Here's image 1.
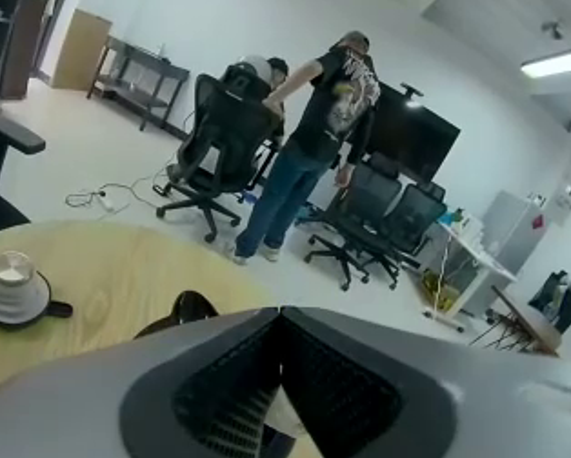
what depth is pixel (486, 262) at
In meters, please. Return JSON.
{"estimate_m": 2.18}
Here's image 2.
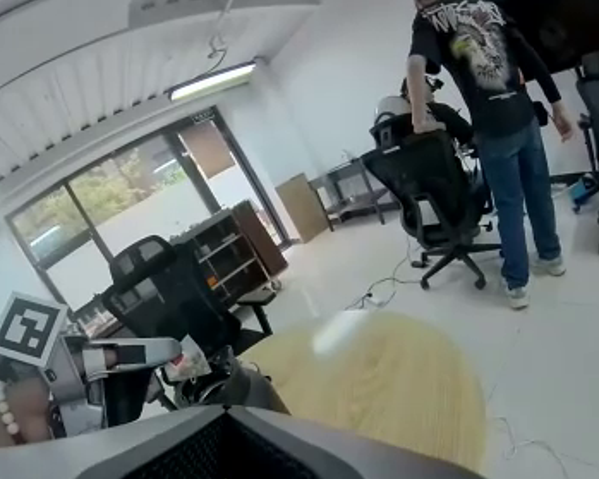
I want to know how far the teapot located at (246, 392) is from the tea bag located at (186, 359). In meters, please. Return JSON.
{"estimate_m": 0.08}
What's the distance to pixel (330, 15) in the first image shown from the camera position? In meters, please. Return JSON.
{"estimate_m": 2.46}
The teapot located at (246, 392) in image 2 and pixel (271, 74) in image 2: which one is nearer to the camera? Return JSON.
{"estimate": "teapot located at (246, 392) in image 2"}
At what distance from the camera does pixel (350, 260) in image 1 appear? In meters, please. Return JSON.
{"estimate_m": 2.48}
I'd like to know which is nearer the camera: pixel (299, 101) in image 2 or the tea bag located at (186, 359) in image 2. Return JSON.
{"estimate": "tea bag located at (186, 359) in image 2"}
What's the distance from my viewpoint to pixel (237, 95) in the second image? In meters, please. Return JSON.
{"estimate_m": 3.95}
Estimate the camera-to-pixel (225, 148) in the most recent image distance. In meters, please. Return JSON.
{"estimate_m": 4.05}
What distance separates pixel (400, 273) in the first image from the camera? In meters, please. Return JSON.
{"estimate_m": 3.05}
